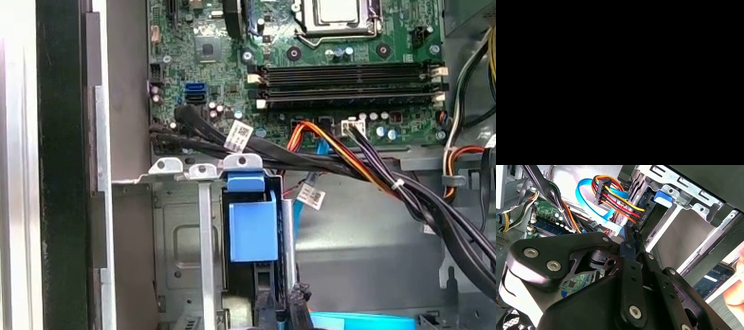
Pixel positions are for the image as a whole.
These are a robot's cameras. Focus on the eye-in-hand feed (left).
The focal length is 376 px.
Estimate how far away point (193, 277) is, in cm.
31.7
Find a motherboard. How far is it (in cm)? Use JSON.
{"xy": [314, 37], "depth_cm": 31.2}
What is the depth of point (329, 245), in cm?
32.4
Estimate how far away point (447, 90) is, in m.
0.295
